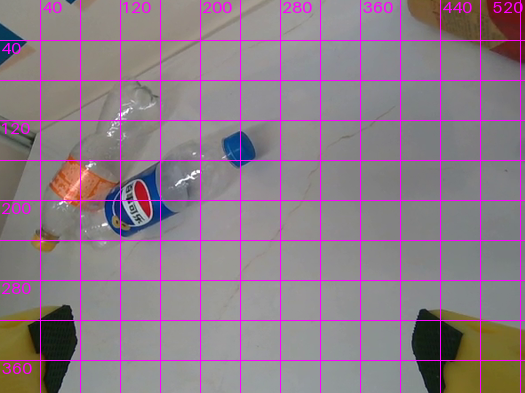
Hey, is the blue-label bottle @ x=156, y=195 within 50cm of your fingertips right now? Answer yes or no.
Yes
